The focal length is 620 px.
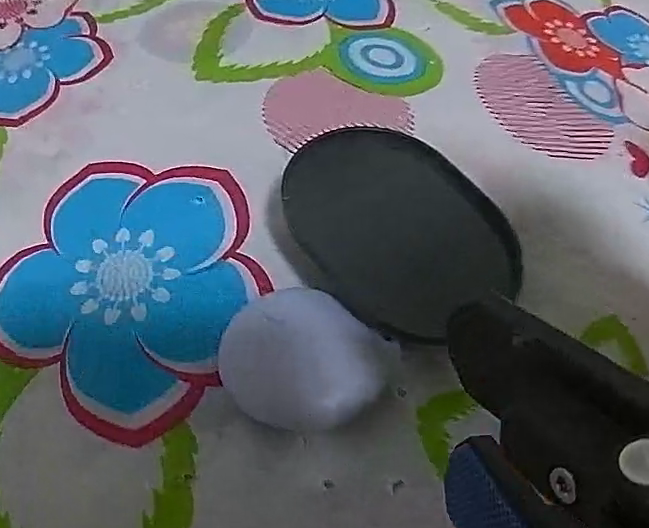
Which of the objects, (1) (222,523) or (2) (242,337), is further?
(2) (242,337)

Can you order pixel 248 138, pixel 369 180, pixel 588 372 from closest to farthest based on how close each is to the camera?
pixel 588 372
pixel 369 180
pixel 248 138

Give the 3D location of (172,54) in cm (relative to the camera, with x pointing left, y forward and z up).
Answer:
(5.9, 23.1, 8.4)

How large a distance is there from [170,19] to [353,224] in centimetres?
14.5

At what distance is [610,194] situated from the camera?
206mm

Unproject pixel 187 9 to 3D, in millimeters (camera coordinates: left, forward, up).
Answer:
(57, 252, 114)

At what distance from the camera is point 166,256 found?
0.174m

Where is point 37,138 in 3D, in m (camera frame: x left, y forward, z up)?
(0.101, 0.199, 0.045)

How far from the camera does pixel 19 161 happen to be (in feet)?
0.628

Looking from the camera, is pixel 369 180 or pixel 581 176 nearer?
pixel 369 180

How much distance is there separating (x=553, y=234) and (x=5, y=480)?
0.176 meters

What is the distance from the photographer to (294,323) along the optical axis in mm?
157

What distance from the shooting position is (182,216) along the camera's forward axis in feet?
0.600

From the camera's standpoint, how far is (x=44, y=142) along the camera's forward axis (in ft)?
0.649

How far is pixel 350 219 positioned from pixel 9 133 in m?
0.130

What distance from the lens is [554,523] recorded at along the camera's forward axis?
7.1 centimetres

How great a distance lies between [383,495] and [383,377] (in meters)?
0.030

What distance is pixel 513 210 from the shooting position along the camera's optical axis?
7.73 inches

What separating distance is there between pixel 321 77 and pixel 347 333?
114 mm

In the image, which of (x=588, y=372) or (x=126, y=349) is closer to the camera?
(x=588, y=372)

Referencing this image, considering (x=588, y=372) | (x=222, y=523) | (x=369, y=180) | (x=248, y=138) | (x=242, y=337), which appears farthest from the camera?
(x=248, y=138)

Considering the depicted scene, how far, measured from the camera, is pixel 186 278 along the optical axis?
170 millimetres

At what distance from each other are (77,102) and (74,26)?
57mm
